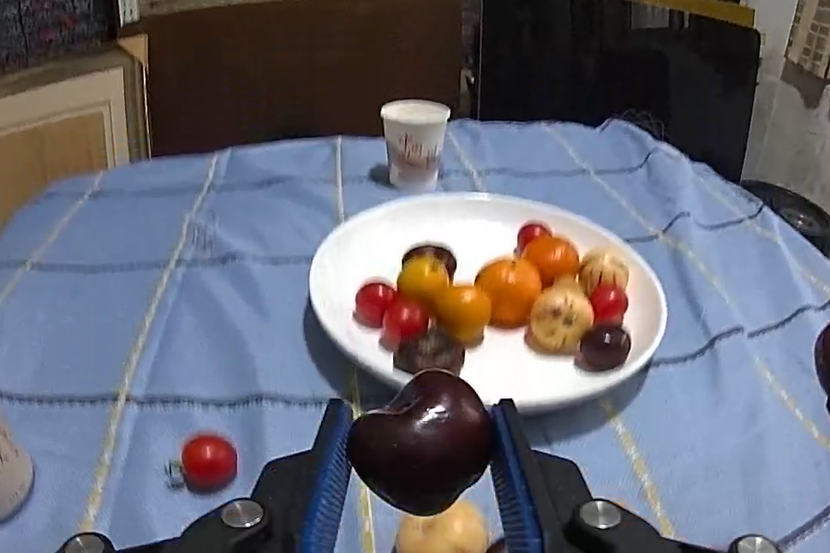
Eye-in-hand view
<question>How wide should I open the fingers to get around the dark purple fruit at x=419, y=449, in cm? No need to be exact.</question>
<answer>Probably around 3 cm.</answer>
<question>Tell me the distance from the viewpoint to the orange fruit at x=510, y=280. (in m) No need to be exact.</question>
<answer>That's 0.35 m.</answer>
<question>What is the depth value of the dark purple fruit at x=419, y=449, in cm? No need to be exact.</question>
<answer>About 10 cm.</answer>
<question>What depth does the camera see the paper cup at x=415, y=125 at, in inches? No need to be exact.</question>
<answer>Roughly 20 in from the viewpoint.</answer>
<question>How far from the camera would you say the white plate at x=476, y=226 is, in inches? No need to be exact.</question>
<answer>About 18 in from the camera.</answer>
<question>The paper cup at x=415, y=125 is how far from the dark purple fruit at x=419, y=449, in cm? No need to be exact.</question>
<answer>Close to 46 cm.</answer>
